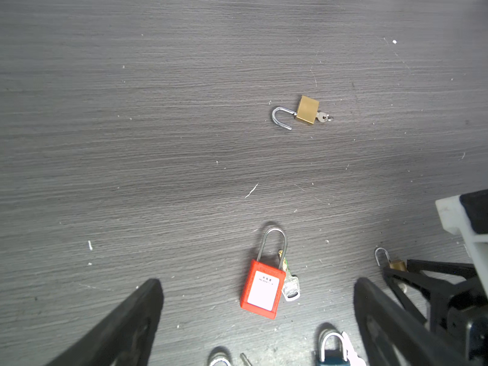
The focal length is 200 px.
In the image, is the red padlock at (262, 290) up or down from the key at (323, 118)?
down
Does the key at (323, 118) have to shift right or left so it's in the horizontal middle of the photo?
left
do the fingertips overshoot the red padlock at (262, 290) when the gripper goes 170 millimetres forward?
yep
